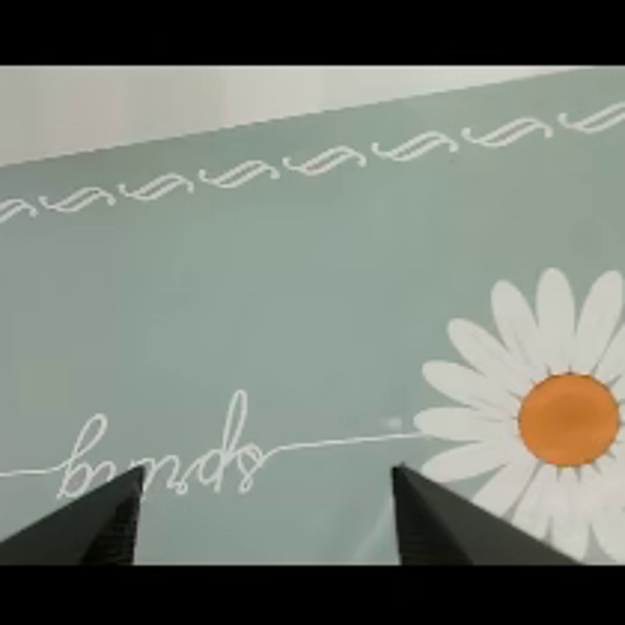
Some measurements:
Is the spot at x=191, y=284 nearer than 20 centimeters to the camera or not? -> nope
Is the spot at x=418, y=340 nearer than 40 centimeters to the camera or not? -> yep
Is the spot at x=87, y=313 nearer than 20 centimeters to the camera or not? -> nope
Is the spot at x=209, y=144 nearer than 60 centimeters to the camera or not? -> yep
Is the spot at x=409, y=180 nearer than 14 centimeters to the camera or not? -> nope
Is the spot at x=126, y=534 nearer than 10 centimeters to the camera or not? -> nope
